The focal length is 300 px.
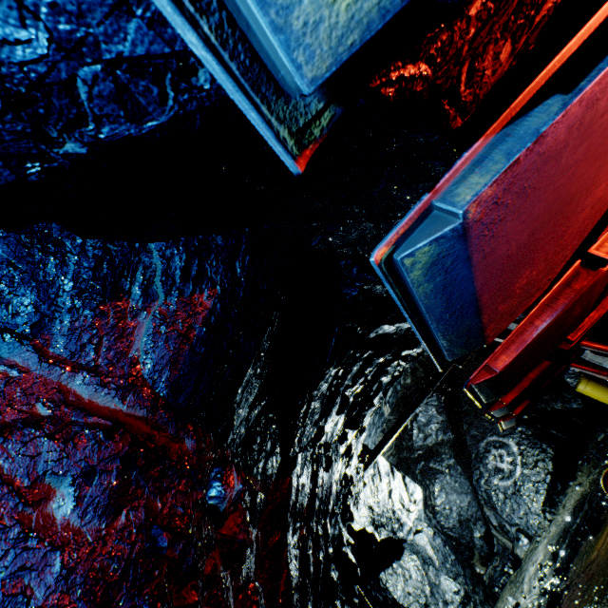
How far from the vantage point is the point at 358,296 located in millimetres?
3332

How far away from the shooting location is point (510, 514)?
37.7 feet

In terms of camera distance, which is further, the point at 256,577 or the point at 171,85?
the point at 256,577

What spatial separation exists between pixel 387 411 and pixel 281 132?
41.4ft

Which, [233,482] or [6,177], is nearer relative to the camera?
[6,177]

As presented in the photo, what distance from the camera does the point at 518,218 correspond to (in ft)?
5.02

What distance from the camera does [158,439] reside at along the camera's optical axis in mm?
1523

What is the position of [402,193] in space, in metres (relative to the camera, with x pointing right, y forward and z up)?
(0.65, 2.00, 0.73)

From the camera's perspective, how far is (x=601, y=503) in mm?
7371

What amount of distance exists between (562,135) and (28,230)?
234cm

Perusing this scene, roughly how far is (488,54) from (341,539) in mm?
7289

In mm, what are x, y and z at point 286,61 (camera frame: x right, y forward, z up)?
(-30, 526, 420)

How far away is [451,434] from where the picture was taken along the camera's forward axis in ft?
45.1

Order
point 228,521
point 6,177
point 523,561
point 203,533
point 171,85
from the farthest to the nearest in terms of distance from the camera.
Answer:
point 523,561, point 228,521, point 203,533, point 6,177, point 171,85

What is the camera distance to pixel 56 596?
108 cm

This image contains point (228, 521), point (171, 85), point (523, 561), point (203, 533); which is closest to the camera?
point (171, 85)

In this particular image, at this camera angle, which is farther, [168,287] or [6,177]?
[168,287]

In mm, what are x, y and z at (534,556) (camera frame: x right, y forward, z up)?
(6951, 9172, -7610)

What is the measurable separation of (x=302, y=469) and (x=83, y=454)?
8.63ft

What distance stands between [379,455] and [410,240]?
26.4 feet

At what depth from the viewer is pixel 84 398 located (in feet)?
4.54

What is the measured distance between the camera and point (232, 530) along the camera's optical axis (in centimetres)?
178

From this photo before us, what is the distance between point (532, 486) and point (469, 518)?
272cm
